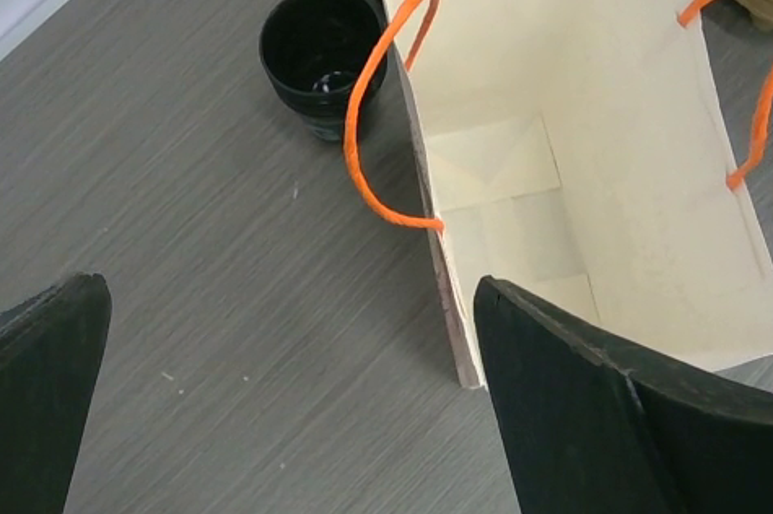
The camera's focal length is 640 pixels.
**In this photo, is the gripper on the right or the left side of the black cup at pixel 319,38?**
Left.

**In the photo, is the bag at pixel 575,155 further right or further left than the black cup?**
Right.

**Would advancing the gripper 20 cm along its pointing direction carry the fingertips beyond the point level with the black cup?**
No.

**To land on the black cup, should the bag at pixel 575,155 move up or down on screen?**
Up.

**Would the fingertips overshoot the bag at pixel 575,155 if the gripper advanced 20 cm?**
No.

